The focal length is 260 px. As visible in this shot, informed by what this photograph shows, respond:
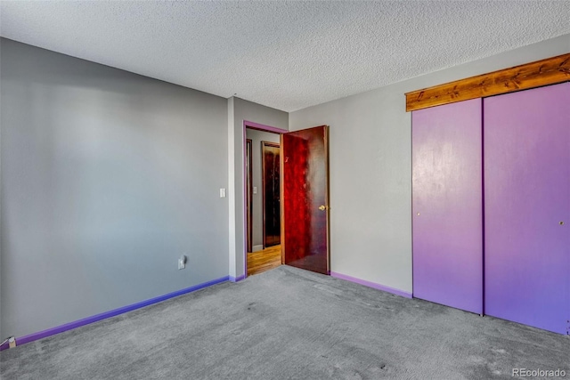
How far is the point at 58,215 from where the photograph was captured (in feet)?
7.59

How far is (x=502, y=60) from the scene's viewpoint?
7.88 ft

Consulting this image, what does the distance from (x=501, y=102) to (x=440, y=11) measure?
3.86 ft

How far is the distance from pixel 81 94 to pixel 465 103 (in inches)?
147

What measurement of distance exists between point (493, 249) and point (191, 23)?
10.8ft

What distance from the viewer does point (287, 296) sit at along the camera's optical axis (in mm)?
3020

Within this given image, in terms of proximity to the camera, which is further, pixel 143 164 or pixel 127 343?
pixel 143 164

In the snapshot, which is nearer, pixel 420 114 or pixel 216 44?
pixel 216 44

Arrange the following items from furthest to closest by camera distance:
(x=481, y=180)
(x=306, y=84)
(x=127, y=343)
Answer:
(x=306, y=84)
(x=481, y=180)
(x=127, y=343)

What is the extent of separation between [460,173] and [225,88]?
283 centimetres

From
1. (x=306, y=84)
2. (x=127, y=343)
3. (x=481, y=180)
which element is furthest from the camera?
(x=306, y=84)

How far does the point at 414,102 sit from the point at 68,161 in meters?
3.55

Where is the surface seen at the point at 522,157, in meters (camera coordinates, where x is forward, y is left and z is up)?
(2.31, -2.12, 0.29)

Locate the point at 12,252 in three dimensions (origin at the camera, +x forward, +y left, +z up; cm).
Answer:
(210, 222, -51)

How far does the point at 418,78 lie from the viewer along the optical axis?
9.55ft

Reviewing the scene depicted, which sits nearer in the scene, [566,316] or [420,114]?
[566,316]

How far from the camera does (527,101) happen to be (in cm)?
228

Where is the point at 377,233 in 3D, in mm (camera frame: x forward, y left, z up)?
(3260, -1161, -550)

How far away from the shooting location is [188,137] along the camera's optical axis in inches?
127

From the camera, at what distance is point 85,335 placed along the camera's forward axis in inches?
89.0

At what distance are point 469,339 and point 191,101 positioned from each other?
3736 mm

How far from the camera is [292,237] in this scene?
4.20m

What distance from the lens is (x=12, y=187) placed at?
83.0 inches
